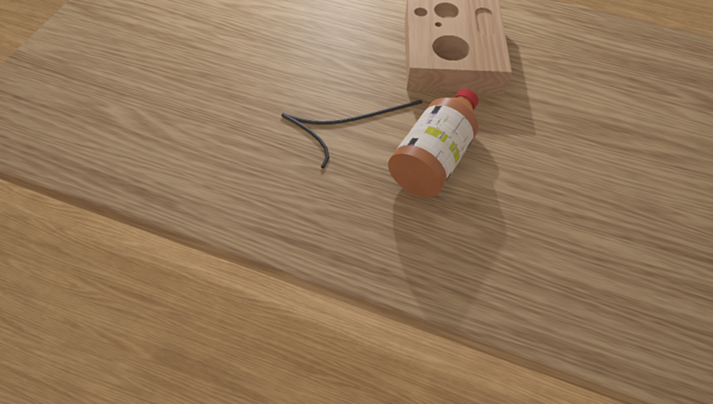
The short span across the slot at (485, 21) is 25mm.
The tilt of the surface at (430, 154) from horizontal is 17 degrees.
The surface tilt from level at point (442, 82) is 90 degrees.
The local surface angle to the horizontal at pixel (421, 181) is 90 degrees.
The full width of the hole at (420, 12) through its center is 20mm.
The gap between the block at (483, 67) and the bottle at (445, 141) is 37mm.
